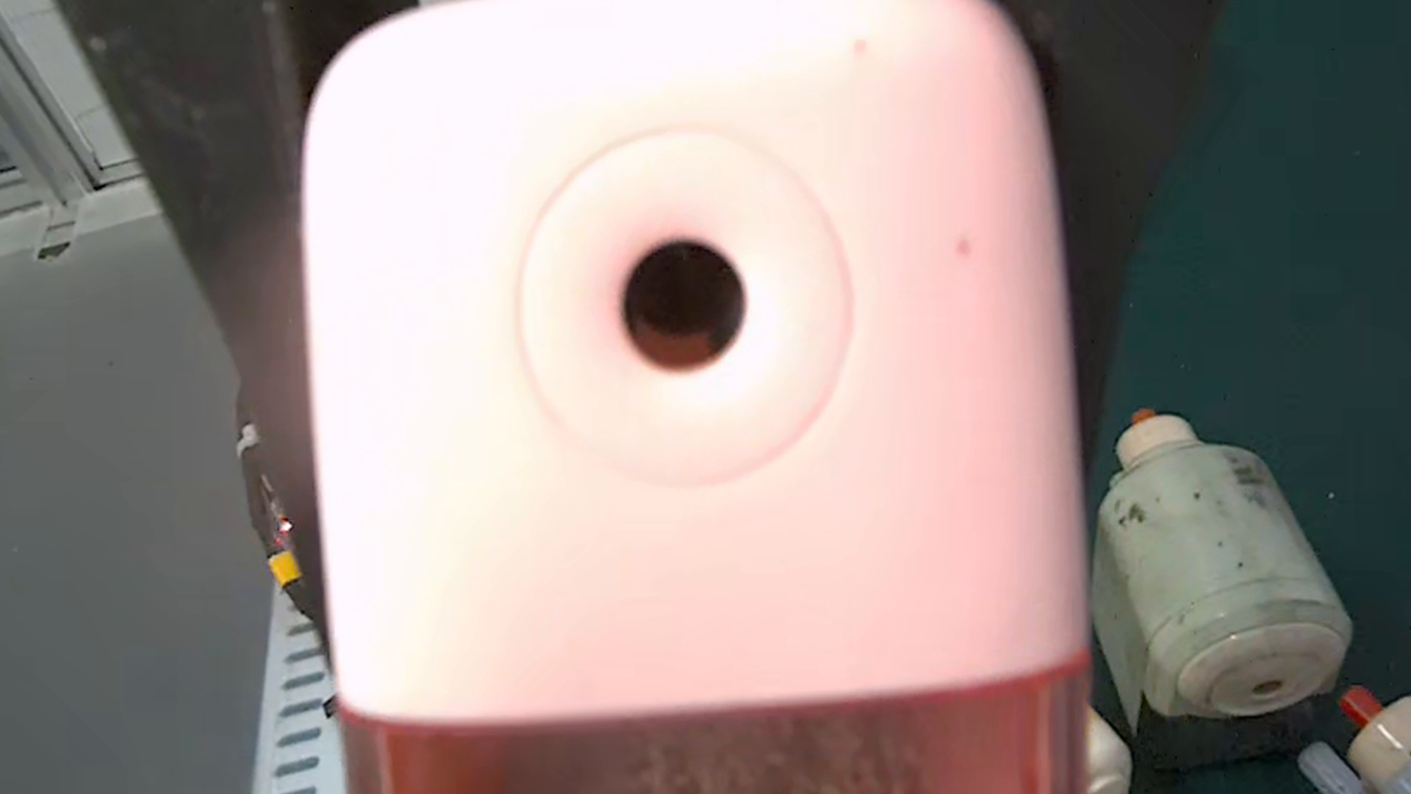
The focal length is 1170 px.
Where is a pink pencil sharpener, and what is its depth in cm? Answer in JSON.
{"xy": [676, 331], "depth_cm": 7.8}
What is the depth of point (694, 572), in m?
0.075
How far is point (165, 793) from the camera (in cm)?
45.4
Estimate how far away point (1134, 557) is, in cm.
37.1
